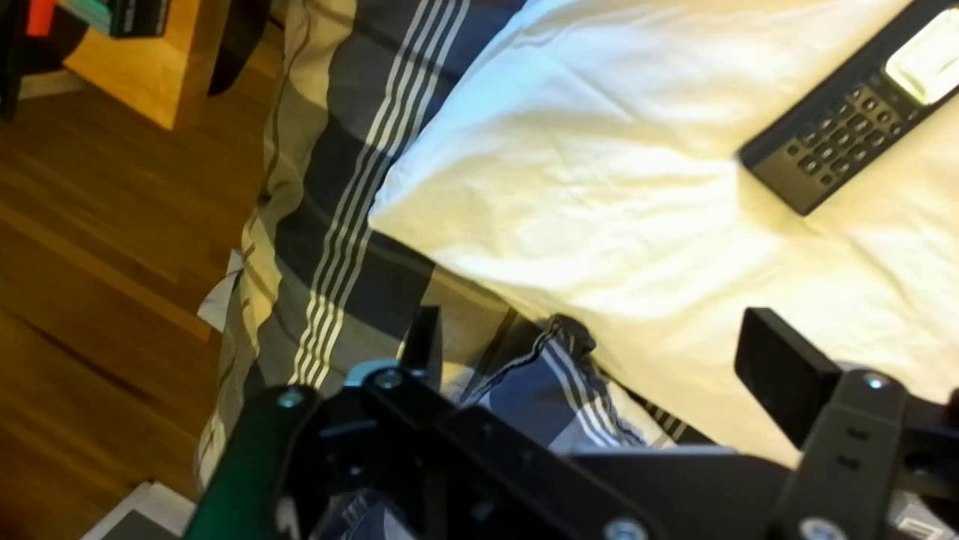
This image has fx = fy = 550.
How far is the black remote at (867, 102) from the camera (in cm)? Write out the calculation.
True size ≈ 5.0 cm
Opposite edges: (837, 68), (899, 139)
Size in pixels = √((899 − 837)² + (139 − 68)²) = 94 px
Distance from the camera = focal length × true size / size in pixels = 550 × 5.0 / 94 = 29.3 cm
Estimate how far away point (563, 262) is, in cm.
38.2
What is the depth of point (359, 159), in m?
0.451
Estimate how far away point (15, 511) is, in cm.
223.8
